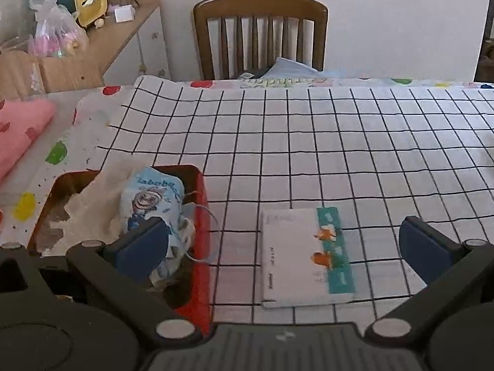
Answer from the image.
How far is the white booklet located at 305,257 from me, looking through this camera? Round it. -> 34 cm.
In terms of depth, which comes first from the camera: the tin located at 202,213 or the checked cloth located at 362,139? -> The tin.
would the white booklet located at 305,257 be more than 3.9 cm across -> Yep.
Is the beige cloth located at 96,208 or the folded pink fabric located at 3,134 the nearer one? -> The beige cloth.
What is the depth value of the blue printed mask located at 153,198? Round it. -> 31 cm.
